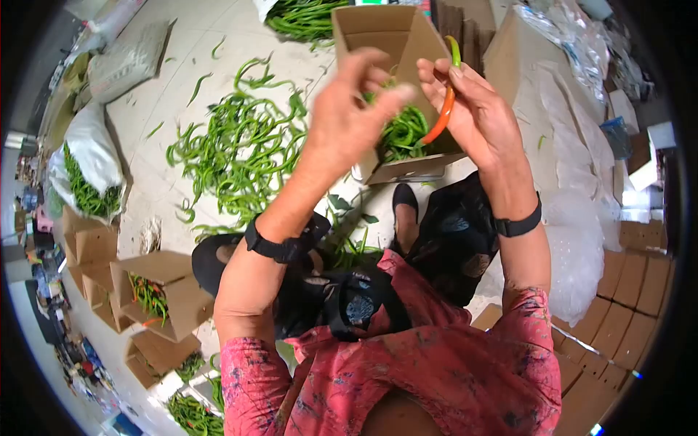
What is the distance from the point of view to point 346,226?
29.07 inches

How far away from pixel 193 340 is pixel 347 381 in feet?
3.422

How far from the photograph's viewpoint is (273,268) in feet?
0.774

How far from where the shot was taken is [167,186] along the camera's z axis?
2.507 ft

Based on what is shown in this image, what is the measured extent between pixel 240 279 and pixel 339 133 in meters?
0.191

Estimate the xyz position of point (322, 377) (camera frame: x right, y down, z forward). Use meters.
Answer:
(-0.022, 0.205, 0.207)

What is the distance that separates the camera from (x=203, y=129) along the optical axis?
76.6 cm

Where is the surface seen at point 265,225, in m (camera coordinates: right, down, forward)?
(-0.076, 0.020, 0.214)

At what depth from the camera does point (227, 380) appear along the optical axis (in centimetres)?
16.7

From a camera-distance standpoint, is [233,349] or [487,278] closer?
[233,349]

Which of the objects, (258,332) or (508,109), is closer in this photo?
(508,109)

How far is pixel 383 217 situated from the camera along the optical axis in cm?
73.4

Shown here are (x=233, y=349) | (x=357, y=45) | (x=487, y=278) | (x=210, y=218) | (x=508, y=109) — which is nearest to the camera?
(x=508, y=109)

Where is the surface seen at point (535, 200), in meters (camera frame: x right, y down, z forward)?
(0.218, -0.006, 0.181)

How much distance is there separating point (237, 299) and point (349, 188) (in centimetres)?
55.6

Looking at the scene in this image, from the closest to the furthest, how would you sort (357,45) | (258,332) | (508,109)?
1. (508,109)
2. (258,332)
3. (357,45)

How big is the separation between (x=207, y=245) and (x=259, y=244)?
0.207 m

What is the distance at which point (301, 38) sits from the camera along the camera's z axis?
73.8 cm

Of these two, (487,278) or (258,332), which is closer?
(258,332)

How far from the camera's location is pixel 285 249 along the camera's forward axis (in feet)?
0.758

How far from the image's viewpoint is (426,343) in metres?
0.244

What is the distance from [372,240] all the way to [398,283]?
347 millimetres

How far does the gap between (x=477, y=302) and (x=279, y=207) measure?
0.895 meters
